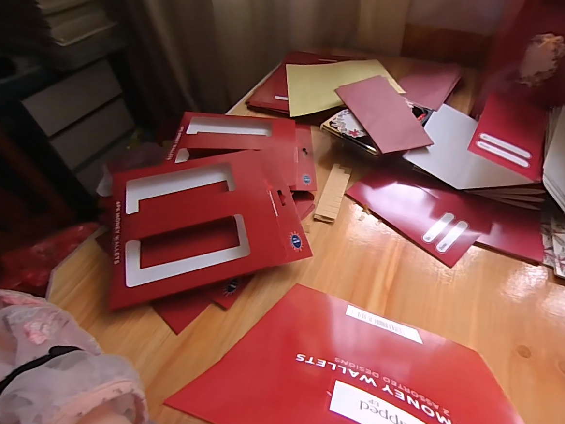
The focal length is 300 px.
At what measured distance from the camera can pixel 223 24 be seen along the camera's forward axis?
822 mm

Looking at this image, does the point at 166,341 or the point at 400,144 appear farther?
the point at 400,144

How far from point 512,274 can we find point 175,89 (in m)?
1.092

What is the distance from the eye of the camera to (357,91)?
1.706 ft

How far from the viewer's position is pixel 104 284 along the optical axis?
35.3 centimetres

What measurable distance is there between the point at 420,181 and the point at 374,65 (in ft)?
1.085

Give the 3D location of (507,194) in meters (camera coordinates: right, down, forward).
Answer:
(0.307, -0.024, 0.402)

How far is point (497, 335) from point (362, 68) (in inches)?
21.23

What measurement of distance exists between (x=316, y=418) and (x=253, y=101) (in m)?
0.589

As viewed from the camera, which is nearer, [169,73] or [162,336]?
[162,336]

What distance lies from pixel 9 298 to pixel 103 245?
7.73 inches

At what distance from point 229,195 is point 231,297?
13.5 cm

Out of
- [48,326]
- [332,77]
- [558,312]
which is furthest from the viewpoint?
[332,77]

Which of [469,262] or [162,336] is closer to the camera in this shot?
[162,336]

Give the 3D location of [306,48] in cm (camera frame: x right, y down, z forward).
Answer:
(6.3, -43.7, 78.9)

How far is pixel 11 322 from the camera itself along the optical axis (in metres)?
0.171

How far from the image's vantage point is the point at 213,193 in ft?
1.326

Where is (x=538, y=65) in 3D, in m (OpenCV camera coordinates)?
(0.383, -0.220, 0.442)

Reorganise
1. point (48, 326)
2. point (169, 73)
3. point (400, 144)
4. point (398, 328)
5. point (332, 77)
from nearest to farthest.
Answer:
point (48, 326)
point (398, 328)
point (400, 144)
point (332, 77)
point (169, 73)

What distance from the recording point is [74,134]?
87.9cm

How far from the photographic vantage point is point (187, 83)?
101.5 cm

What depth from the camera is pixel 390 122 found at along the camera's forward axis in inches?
18.59

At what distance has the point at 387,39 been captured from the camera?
69.7 centimetres
